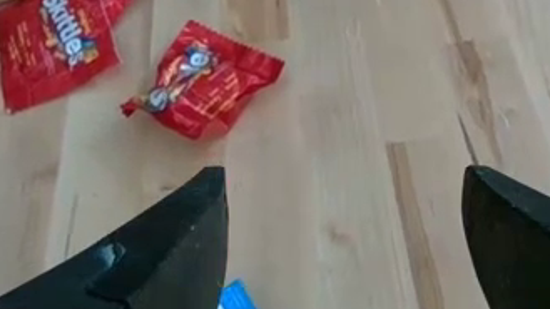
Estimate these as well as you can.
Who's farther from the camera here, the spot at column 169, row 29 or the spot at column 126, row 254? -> the spot at column 169, row 29
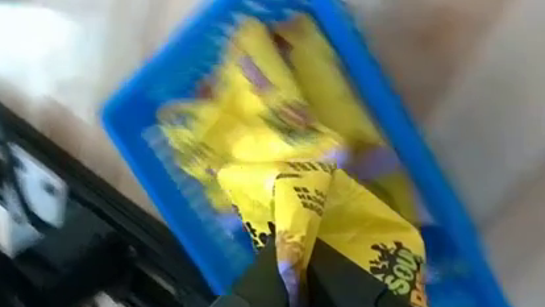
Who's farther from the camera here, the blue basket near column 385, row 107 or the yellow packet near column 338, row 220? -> the blue basket
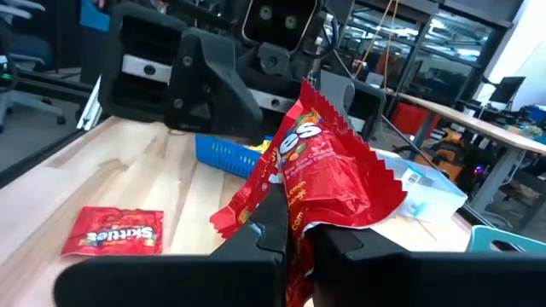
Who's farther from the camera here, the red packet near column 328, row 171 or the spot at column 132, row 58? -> the spot at column 132, row 58
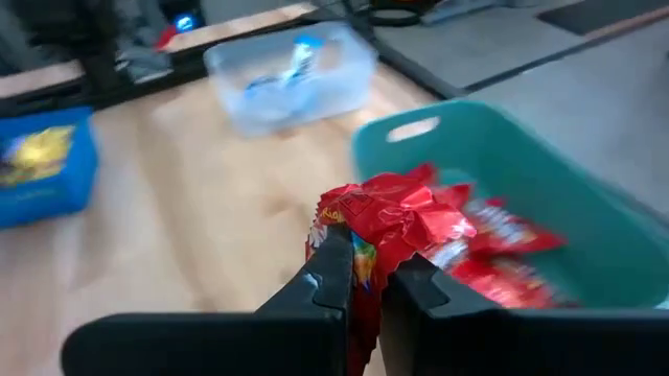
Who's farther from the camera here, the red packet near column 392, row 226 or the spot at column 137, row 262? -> the spot at column 137, row 262
